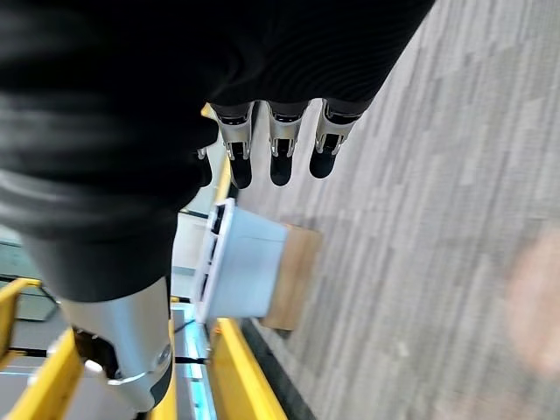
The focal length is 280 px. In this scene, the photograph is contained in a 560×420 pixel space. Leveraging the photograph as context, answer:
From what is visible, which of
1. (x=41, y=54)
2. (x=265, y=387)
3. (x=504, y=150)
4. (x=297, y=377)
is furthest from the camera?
(x=297, y=377)

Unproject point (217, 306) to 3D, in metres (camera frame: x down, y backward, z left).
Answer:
(0.278, -0.923, 0.165)

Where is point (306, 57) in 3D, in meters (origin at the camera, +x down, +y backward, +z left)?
(-0.043, -0.071, -0.010)

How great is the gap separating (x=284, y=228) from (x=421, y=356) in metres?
0.527

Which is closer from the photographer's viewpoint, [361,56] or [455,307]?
[361,56]

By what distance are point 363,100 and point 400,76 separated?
865mm

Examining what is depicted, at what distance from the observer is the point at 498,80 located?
55.2cm

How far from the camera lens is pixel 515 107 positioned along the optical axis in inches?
20.32

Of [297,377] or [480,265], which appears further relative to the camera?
[297,377]

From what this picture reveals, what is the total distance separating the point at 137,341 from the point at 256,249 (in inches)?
34.19

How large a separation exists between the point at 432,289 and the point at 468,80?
0.464 metres

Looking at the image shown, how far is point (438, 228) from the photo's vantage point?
2.013 ft

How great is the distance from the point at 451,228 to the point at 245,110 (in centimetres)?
61.2

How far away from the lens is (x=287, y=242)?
95.9 centimetres

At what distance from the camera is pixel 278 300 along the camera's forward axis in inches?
38.63

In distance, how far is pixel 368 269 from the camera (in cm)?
77.0

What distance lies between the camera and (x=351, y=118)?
0.402 feet

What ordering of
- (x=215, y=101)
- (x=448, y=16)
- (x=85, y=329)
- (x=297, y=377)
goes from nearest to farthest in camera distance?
(x=85, y=329), (x=215, y=101), (x=448, y=16), (x=297, y=377)

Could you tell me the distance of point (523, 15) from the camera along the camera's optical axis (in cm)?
52.0

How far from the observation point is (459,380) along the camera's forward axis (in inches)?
20.63

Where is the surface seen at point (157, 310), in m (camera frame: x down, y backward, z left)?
(0.024, -0.076, 0.030)

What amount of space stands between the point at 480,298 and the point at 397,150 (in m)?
0.414

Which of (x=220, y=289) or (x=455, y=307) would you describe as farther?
(x=220, y=289)
